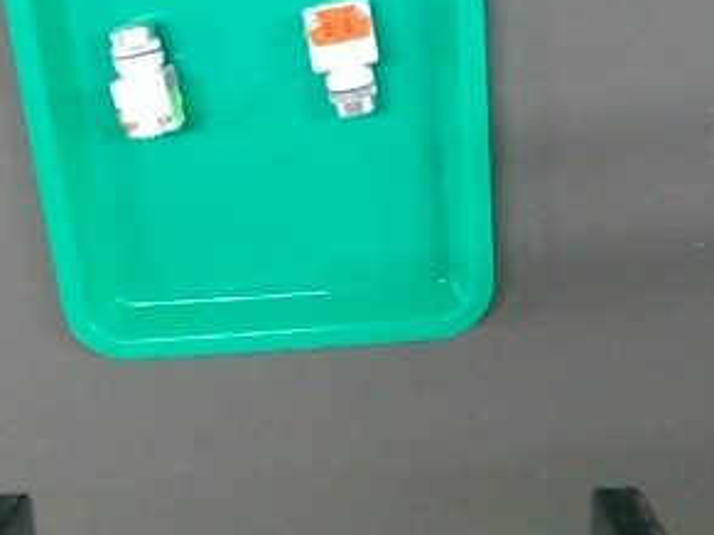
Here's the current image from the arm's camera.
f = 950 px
What's nearer the camera in this picture, the surface at (45, 92) or the surface at (678, 489)?
the surface at (45, 92)

In three-dimensional space, how far apart are the surface at (45, 92) and the surface at (536, 244)?
308 mm

Could you tell me how far apart the surface at (374, 330) and the surface at (180, 280) really are?
127 mm

